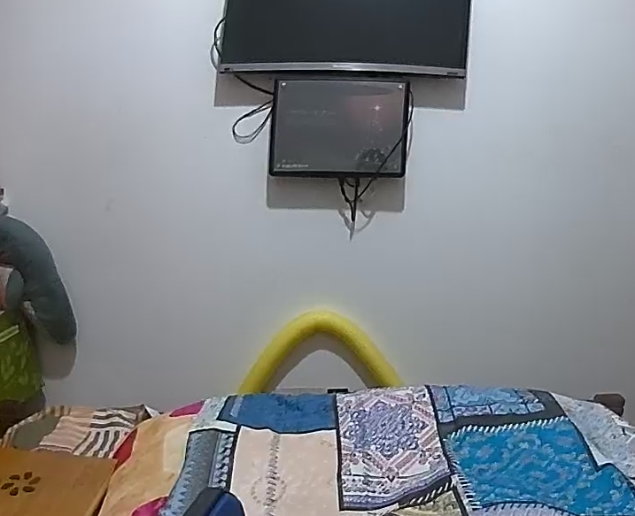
The range from the camera to the spot at [573, 349] is 1.71 m.
Measured from the camera, the spot at [349, 341] is 1.70 m away.
The spot at [391, 325] lies at a distance from the spot at [84, 261] of about 1.06 m.
The spot at [80, 292] appears at a camera distance of 1.75 m.
Looking through the camera, the spot at [84, 261] is about 1.73 m away.
The spot at [436, 231] lies at roughly 1.68 m from the camera.
The spot at [391, 325] lies at roughly 1.72 m from the camera.
From the lens, the spot at [344, 9] is about 1.54 m away.
